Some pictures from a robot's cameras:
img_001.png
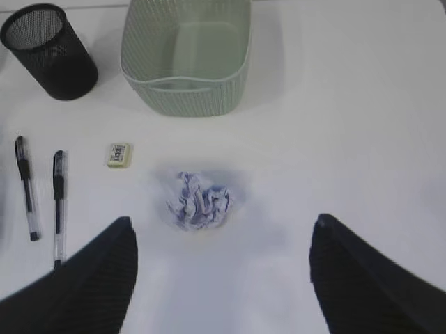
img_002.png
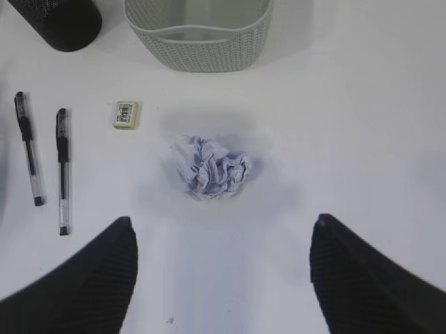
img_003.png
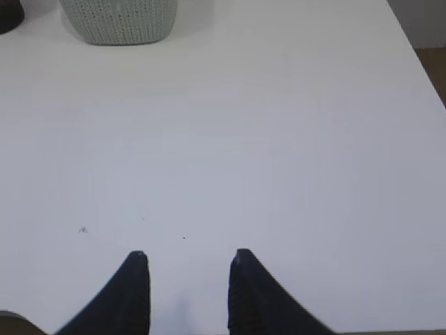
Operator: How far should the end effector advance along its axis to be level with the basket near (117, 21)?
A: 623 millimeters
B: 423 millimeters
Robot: B: 423 millimeters
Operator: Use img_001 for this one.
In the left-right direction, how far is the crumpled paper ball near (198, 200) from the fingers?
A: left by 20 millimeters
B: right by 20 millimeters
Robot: A: left by 20 millimeters
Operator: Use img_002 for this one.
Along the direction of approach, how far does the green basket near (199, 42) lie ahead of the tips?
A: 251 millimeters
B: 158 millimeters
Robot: A: 251 millimeters
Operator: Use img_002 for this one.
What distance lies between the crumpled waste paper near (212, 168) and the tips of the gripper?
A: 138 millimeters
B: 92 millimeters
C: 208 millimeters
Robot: C: 208 millimeters
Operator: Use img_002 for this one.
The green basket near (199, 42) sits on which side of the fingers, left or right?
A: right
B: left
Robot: B: left
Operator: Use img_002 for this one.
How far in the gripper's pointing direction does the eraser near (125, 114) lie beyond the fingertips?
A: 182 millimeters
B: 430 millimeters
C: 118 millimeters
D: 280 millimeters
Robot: D: 280 millimeters
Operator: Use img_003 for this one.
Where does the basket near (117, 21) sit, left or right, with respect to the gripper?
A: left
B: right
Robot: A: left
